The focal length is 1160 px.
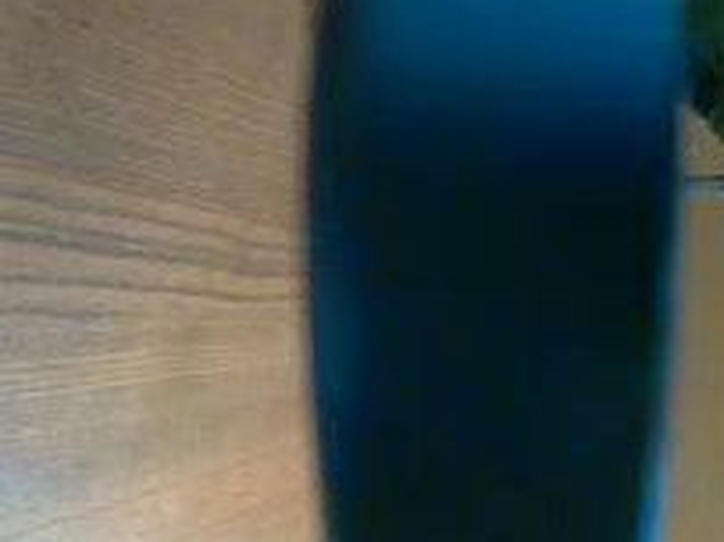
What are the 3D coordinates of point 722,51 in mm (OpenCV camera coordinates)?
(96, -58, 298)

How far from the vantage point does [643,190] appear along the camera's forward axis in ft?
0.151

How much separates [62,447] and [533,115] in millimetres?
318

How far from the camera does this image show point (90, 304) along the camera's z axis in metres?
0.333

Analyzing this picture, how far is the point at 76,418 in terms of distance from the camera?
34.8 centimetres

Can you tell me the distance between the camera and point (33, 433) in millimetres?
332

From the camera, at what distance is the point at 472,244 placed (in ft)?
0.154

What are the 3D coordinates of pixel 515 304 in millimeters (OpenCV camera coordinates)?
(6, 1, 47)

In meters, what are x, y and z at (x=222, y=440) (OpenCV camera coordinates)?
(-0.051, 0.064, 0.450)

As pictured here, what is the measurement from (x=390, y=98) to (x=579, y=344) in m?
0.013

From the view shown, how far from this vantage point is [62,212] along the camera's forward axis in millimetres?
305

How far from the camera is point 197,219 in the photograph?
1.212 feet

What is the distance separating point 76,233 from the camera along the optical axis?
1.028ft

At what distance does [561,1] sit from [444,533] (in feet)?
0.077

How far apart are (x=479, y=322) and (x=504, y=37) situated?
1.2 centimetres

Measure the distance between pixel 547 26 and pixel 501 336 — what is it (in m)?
0.013

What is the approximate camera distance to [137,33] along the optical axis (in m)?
0.305
